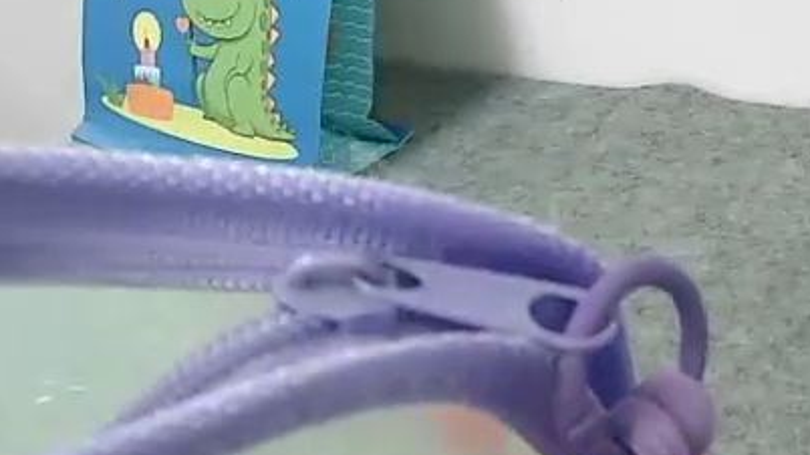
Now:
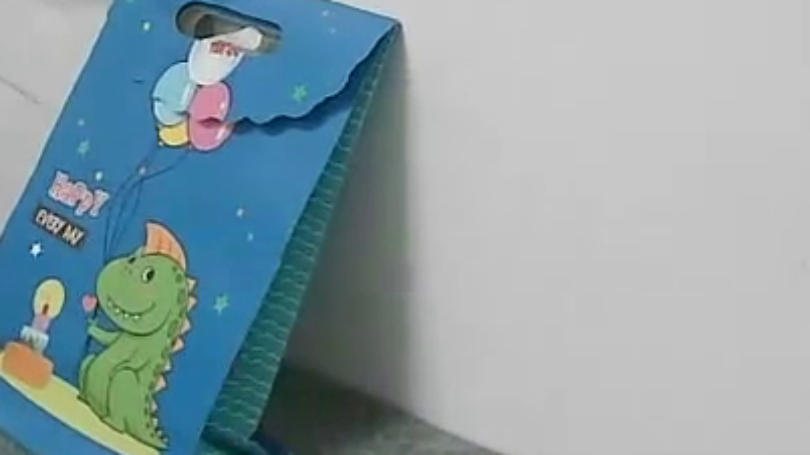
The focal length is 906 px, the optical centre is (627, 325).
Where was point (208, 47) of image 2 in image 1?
out of view
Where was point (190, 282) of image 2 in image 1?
out of view
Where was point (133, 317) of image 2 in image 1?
[225, 23]
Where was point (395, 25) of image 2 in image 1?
out of view
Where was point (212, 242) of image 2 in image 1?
out of view
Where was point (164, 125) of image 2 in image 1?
out of view
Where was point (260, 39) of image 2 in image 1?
out of view
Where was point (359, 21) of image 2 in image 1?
out of view
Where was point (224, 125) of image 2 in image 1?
out of view
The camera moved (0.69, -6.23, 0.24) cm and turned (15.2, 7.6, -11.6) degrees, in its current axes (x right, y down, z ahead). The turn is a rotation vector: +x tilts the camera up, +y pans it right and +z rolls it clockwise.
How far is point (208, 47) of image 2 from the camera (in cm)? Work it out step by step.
Match in image 1: out of view, so can't triangulate
Depth by eye ≈ 41.7 cm
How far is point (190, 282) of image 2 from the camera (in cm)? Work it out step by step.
Match in image 1: out of view, so can't triangulate
Depth by eye ≈ 40.4 cm
